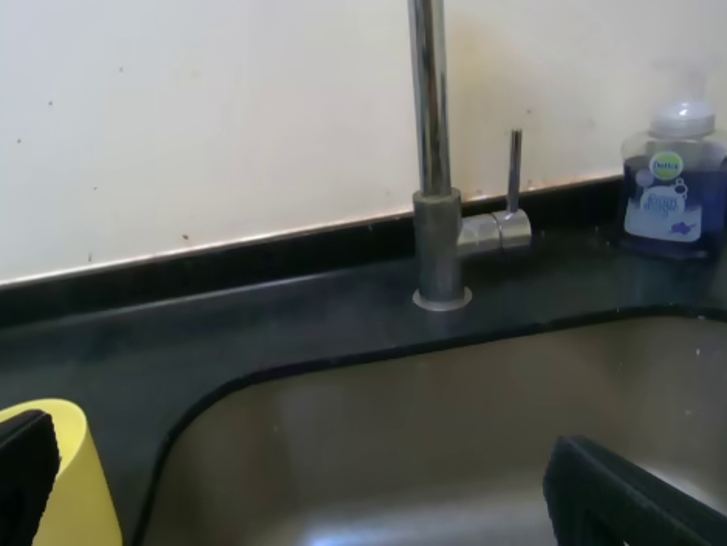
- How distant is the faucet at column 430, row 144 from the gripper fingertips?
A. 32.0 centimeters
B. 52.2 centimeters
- A. 32.0 centimeters
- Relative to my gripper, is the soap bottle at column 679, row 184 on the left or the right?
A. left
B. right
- B. right
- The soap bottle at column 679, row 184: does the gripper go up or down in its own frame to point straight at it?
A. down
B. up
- A. down
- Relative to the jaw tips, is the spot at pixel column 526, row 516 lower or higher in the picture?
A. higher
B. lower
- B. lower
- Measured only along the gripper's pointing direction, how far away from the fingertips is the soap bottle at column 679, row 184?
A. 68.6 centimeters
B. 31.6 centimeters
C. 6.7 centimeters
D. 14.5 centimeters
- B. 31.6 centimeters
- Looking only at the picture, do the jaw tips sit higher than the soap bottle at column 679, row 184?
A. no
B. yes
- A. no
